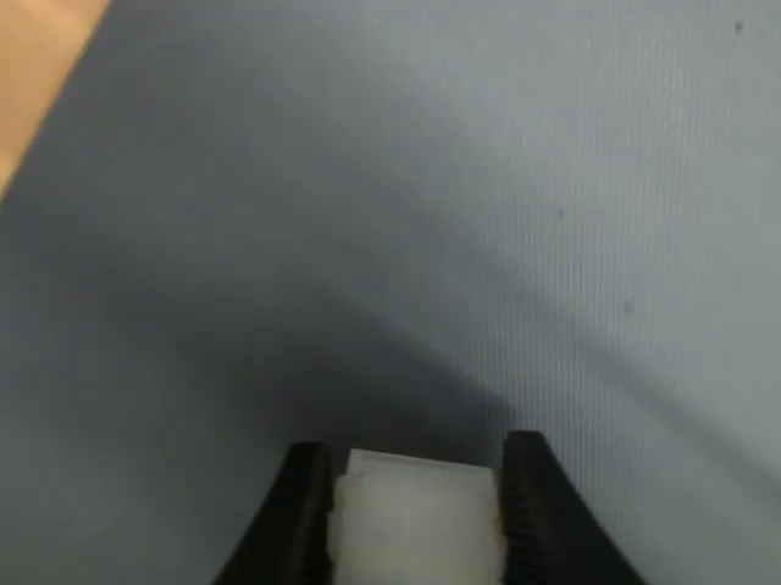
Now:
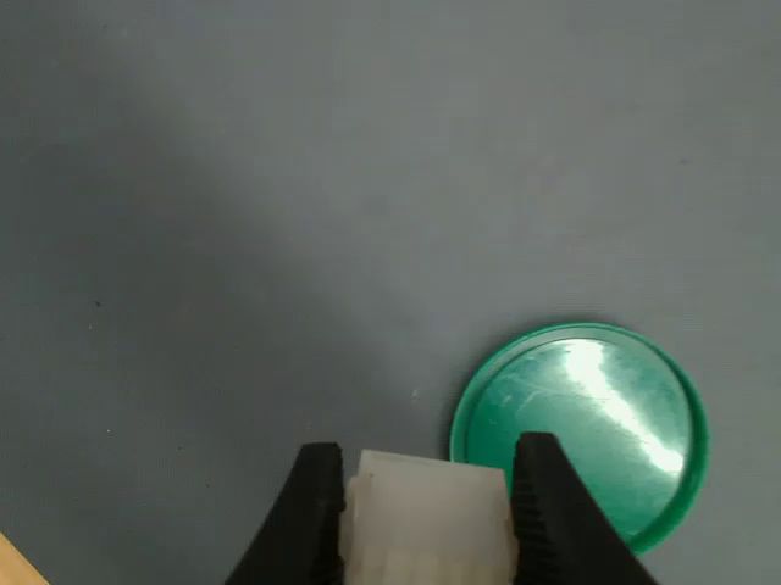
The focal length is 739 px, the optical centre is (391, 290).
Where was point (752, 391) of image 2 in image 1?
out of view
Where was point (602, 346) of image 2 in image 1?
out of view
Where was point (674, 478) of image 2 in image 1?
out of view
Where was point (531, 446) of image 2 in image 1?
on the gripper
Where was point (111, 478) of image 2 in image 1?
out of view
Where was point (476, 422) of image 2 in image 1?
out of view
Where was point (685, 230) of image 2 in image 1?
out of view
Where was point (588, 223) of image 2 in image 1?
out of view
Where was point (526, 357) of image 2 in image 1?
out of view
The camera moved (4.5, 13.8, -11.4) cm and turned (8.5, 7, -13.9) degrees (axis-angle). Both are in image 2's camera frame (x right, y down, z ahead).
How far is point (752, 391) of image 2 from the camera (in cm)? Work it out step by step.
In image 1: out of view, so can't triangulate
Estimated depth ~ 25.8 cm
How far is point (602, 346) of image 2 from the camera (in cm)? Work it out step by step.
In image 1: out of view, so can't triangulate
Estimated depth ~ 25.5 cm
